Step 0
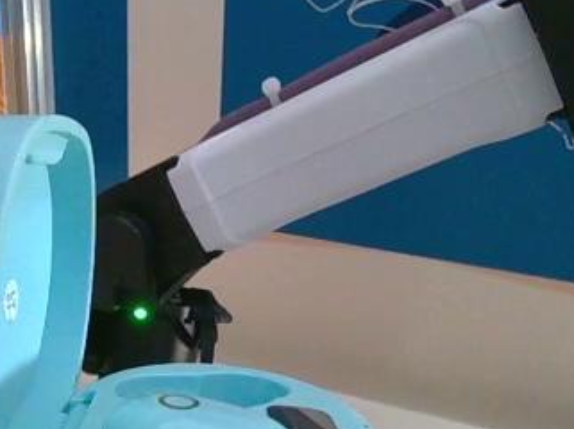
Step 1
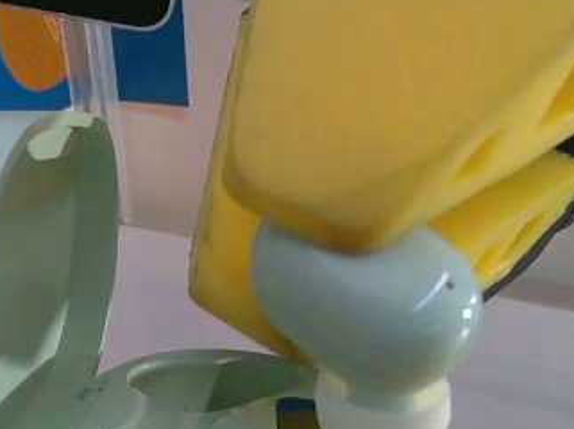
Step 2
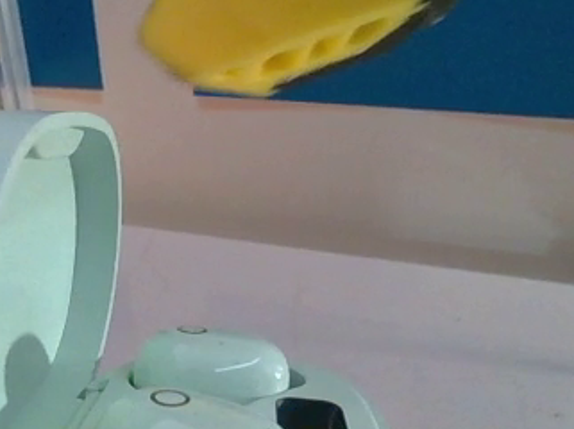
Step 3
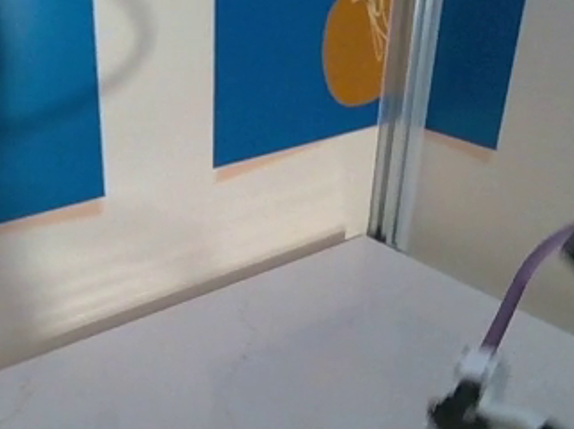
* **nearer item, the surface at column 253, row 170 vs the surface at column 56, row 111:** surface at column 56, row 111
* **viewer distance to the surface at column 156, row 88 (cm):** 63.9
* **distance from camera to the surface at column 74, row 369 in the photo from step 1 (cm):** 9.8
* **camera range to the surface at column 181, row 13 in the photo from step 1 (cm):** 76.6
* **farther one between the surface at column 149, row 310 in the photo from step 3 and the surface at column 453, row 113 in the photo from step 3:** surface at column 453, row 113 in the photo from step 3
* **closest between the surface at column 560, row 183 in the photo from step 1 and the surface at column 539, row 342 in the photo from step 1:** surface at column 560, row 183 in the photo from step 1
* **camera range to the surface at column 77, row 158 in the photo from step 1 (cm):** 9.0
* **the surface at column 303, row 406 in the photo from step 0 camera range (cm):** 9.6
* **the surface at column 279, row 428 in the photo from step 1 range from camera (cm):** 8.2
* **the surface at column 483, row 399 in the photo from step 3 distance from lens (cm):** 31.5
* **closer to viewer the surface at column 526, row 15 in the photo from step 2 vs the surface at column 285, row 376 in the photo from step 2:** surface at column 285, row 376 in the photo from step 2
